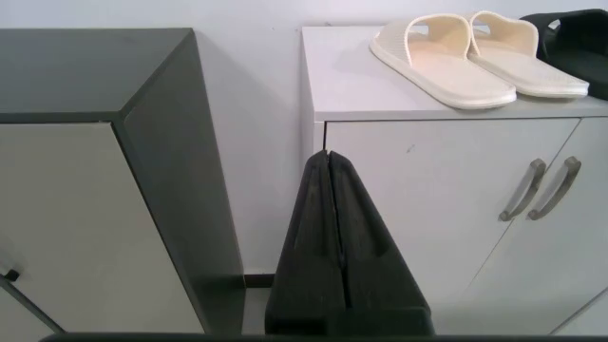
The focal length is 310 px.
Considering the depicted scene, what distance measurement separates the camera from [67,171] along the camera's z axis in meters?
0.297

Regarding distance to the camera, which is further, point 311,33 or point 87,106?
point 311,33

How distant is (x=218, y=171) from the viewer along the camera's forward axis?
605 mm

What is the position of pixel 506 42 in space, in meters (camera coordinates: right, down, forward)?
(0.235, -0.152, 0.343)

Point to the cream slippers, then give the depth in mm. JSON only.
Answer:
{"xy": [475, 57], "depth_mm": 320}

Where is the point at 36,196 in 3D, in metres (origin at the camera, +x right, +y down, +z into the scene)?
(-0.275, 0.021, 0.319)

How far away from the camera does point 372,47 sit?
0.373 m

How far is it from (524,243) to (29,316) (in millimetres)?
756

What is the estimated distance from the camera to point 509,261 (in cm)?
43.3

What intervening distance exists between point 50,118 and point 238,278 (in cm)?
64.6

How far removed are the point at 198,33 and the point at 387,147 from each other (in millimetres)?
359

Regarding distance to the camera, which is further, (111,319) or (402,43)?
(111,319)

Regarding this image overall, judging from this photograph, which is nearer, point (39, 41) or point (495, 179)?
point (495, 179)

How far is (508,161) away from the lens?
1.020ft

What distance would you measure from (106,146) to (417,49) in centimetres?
32.9

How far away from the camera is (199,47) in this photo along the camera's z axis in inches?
19.15

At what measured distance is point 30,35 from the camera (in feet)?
1.409

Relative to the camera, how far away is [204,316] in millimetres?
515
